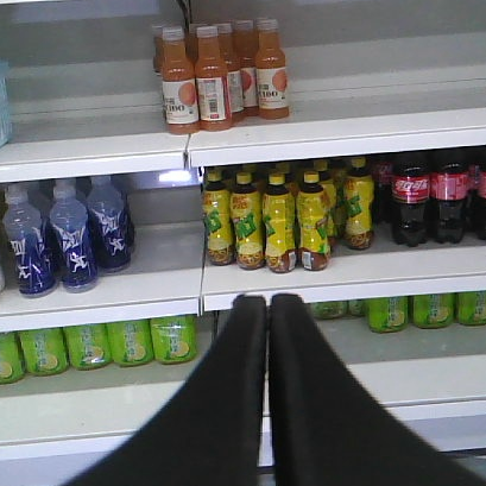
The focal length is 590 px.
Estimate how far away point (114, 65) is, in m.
1.32
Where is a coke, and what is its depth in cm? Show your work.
Position in the image: (410, 185)
Opposite edges: (392, 198), (426, 199)
Size in the image = sqrt((426 - 392)^2 + (199 - 198)^2) = 34 px
Actual size: about 7.1 cm
Distance from the camera = focal length * actual size / size in the image = 590 * 7.1 / 34 = 123.2 cm
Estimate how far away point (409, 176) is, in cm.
122.1
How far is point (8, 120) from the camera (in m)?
1.16
